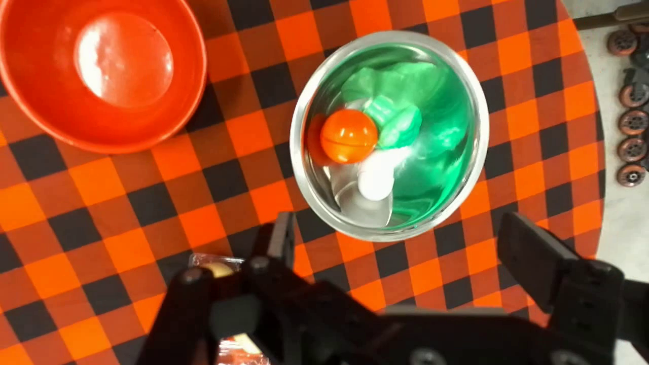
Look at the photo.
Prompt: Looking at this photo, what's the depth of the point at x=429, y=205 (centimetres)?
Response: 38.5 centimetres

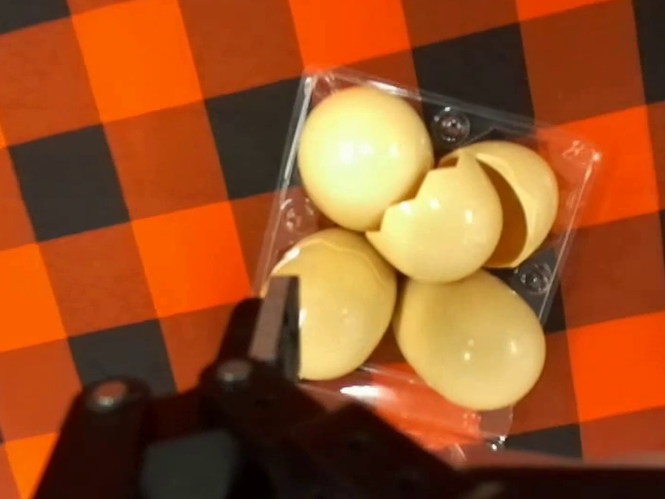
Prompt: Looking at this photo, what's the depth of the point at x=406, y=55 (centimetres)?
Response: 25.2 centimetres

